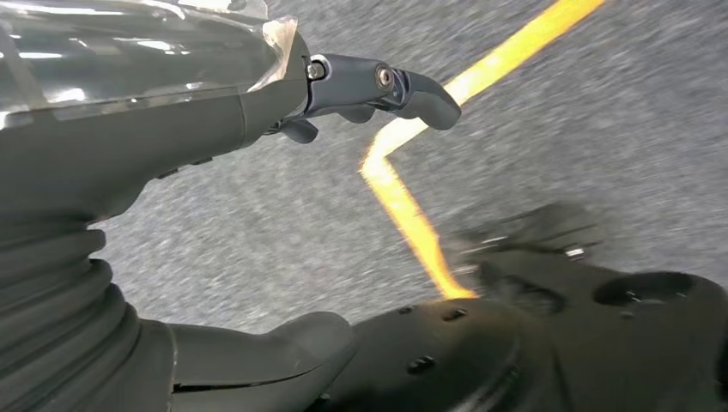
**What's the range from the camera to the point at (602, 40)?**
319 millimeters

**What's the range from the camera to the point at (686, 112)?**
303 millimeters

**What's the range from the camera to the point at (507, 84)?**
344 millimeters

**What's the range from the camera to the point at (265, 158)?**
423 millimeters

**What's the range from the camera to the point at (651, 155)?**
312 millimeters

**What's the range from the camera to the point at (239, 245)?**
438 millimeters

